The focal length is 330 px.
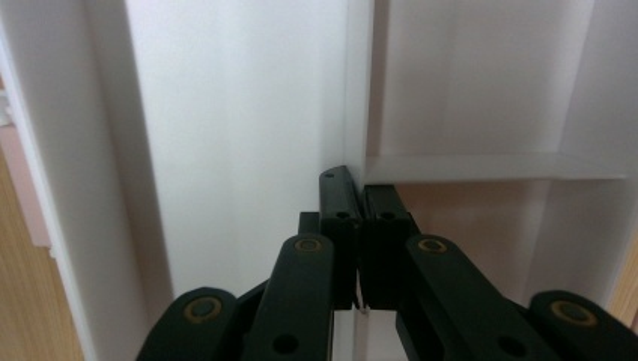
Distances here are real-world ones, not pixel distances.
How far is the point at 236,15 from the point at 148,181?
0.311 ft

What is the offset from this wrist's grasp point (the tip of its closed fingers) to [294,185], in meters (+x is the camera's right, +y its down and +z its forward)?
(-0.022, -0.004, 0.061)

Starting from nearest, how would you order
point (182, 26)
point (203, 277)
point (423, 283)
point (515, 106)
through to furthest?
point (423, 283) → point (182, 26) → point (515, 106) → point (203, 277)

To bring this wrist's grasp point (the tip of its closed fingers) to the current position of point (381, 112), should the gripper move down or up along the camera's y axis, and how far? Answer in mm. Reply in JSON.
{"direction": "up", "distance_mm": 39}

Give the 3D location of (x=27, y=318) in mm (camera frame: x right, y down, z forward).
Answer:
(-214, 102, 239)

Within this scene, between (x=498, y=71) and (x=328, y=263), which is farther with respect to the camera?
(x=498, y=71)

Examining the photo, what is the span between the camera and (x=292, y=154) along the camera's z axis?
16.8cm

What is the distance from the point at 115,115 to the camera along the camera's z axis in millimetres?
158

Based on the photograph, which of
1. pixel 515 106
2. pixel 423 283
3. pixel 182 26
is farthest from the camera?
pixel 515 106

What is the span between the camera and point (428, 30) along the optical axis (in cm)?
14.0

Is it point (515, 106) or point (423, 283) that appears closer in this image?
point (423, 283)

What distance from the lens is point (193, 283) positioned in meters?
0.189

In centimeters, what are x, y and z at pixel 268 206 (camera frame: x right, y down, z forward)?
(-2.7, 1.4, 17.7)

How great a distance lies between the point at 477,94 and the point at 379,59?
0.172 feet

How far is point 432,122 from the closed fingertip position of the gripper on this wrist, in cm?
7.7

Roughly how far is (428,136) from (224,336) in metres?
0.140

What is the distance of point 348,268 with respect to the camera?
0.083 meters

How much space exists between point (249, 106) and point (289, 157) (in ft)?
0.106

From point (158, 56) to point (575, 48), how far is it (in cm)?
19.1

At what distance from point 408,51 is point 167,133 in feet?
0.398

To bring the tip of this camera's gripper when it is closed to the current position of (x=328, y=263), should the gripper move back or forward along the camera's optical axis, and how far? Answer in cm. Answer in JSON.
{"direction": "back", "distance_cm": 4.5}

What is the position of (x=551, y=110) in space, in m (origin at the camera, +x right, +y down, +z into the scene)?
(0.116, -0.035, 0.162)

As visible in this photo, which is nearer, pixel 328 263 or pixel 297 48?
pixel 328 263

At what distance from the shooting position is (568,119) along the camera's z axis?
163mm

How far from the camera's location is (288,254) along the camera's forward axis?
70 millimetres

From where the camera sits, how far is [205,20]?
0.139m

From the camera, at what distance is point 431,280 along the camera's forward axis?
0.203ft
